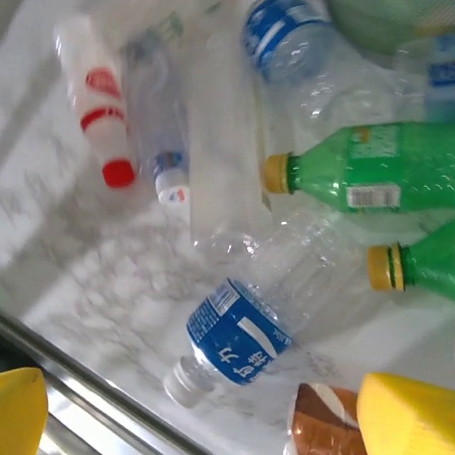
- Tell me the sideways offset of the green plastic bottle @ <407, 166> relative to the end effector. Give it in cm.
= 12.4 to the right
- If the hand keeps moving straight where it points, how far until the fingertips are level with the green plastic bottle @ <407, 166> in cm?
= 16.9
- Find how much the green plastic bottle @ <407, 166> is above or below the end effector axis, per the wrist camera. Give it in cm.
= 1.2 up
